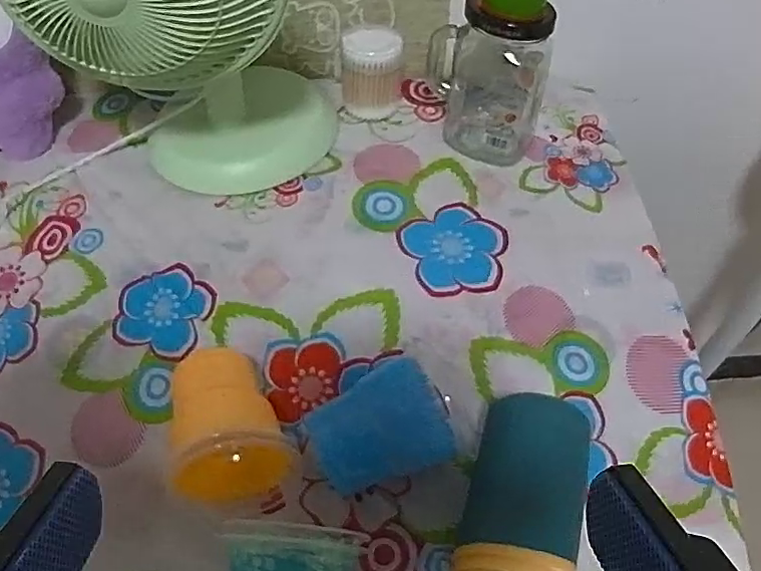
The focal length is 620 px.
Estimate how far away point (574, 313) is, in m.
0.43
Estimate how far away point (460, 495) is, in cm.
35.3
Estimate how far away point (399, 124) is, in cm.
56.1
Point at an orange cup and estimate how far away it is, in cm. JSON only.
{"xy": [227, 446], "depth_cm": 30.2}
